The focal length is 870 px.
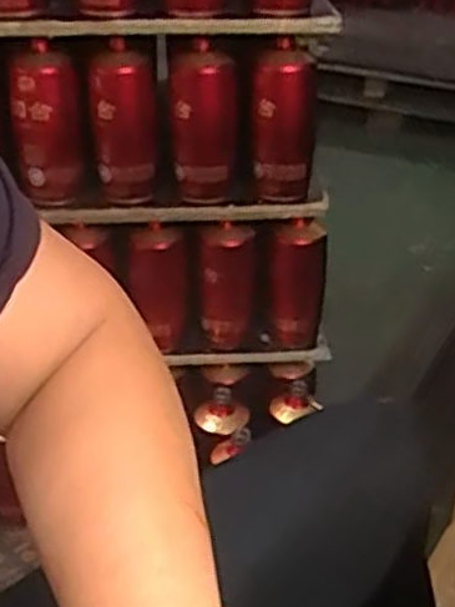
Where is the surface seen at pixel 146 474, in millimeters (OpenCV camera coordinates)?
(-32, 67, 334)

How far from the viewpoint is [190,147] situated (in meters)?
1.108

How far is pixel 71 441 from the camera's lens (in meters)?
0.339

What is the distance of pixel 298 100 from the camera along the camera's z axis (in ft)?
3.606

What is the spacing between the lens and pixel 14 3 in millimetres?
1031

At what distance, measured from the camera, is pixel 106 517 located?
31.7 centimetres

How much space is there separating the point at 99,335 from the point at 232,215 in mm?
797

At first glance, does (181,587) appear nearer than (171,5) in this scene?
Yes

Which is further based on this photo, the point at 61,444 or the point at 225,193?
the point at 225,193

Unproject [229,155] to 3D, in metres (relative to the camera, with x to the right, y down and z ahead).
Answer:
(0.004, -0.184, 1.115)

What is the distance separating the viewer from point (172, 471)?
338mm

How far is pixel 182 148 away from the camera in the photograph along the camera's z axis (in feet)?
3.642

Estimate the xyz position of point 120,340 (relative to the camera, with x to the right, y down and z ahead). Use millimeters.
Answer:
(-46, 17, 375)

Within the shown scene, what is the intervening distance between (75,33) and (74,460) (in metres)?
0.817

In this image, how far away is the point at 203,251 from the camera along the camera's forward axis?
117.5 cm

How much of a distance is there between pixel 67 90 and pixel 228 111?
0.195 m

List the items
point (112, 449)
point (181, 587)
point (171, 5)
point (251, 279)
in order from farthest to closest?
1. point (251, 279)
2. point (171, 5)
3. point (112, 449)
4. point (181, 587)

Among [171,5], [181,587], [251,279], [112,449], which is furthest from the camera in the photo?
[251,279]

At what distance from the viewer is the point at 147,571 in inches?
11.77

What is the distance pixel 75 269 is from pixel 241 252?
2.663 ft

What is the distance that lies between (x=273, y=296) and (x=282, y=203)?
0.464ft

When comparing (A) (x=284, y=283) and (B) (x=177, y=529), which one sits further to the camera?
(A) (x=284, y=283)

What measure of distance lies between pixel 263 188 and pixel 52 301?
0.795 metres
